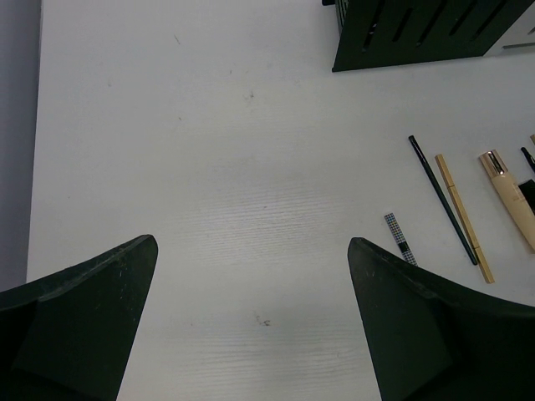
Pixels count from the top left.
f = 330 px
Does the thin black pencil at (443, 201) show up to the left of the hand in the frame?
(a) No (b) Yes
Answer:
a
Which horizontal side of the shiny gold cap at (494, 163) does the robot's hand occupy in the photo?
(a) left (b) right
Answer:
a
How should the gripper move sideways to get away from the tan pencil at (464, 219): to the left or to the right?
(a) right (b) left
Answer:
b
